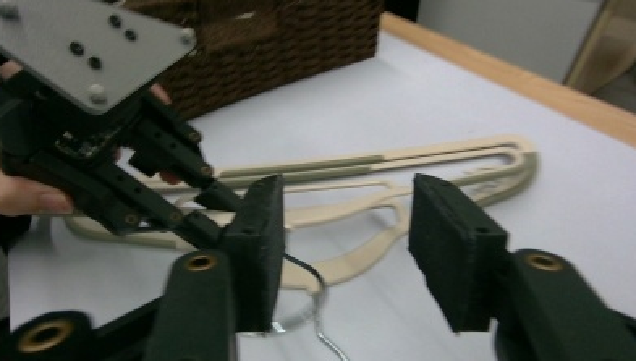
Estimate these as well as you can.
The spot at pixel [568, 10] is how far from the camera?
[A] 212.1 centimetres
[B] 117.7 centimetres
[C] 688.8 centimetres
[D] 382.2 centimetres
-> [B]
Which is farther from the spot the photo was taken from, the spot at pixel [235, 41] or the spot at pixel [395, 52]?
[A] the spot at pixel [235, 41]
[B] the spot at pixel [395, 52]
-> [B]
Who is nearer to the camera, the spot at pixel [199, 83] or the spot at pixel [290, 177]?
[A] the spot at pixel [199, 83]
[B] the spot at pixel [290, 177]
-> [B]
How far apart are the spot at pixel [173, 84] and the spot at pixel [199, 83] in real space, point to point?
[A] 2.6 centimetres
[B] 9.5 centimetres
[C] 1.3 centimetres
[D] 4.9 centimetres
-> [A]
